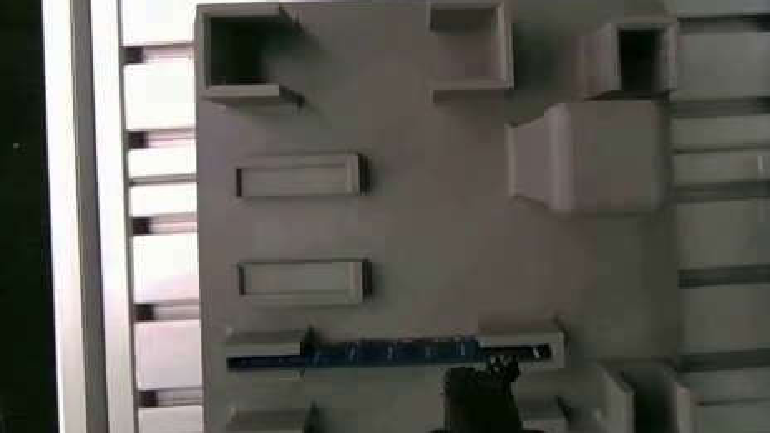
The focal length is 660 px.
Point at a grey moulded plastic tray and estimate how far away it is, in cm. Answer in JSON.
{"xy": [435, 178], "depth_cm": 29.8}
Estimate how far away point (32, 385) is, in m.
1.059
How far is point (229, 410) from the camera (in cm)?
29.3
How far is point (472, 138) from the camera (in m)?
0.299
